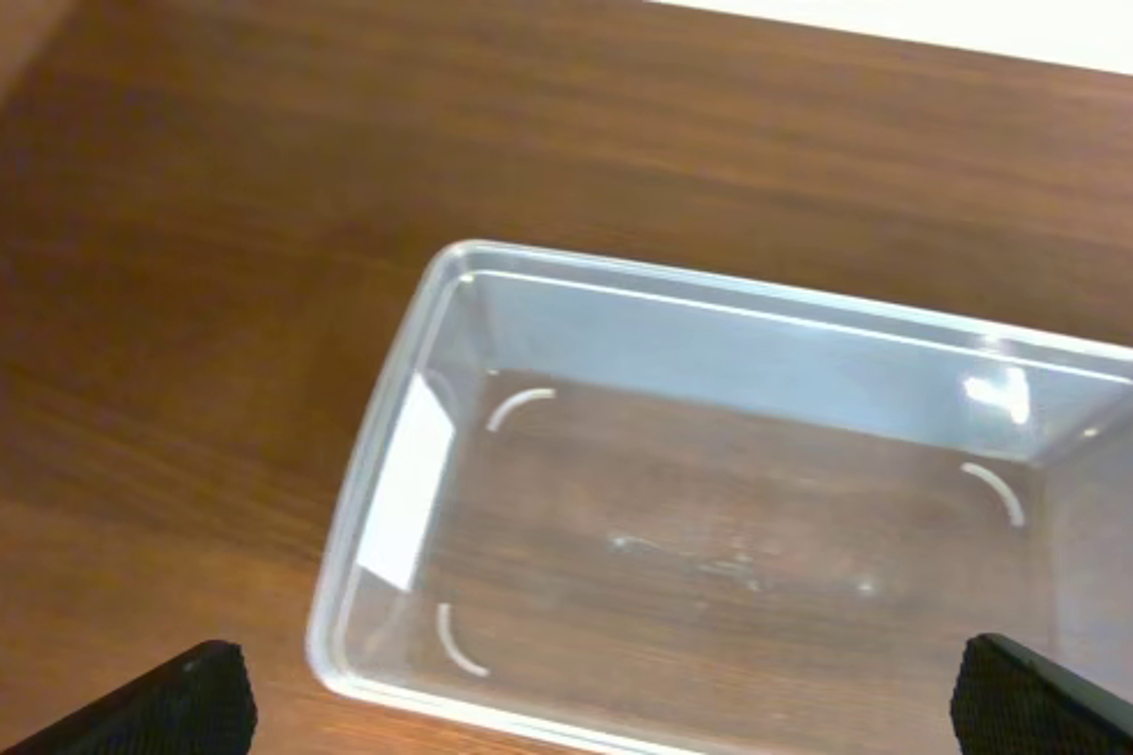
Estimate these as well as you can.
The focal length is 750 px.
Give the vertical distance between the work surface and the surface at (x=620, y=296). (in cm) about 8.2 cm
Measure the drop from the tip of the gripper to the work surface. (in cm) about 26.2 cm
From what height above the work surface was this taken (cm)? about 36.3 cm
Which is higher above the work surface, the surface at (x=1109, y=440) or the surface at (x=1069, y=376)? the surface at (x=1069, y=376)
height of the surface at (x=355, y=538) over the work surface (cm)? about 9.3 cm
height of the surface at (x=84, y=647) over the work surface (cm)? about 0.0 cm
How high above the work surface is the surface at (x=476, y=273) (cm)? about 8.7 cm
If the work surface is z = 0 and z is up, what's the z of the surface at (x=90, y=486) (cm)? about 0.0 cm
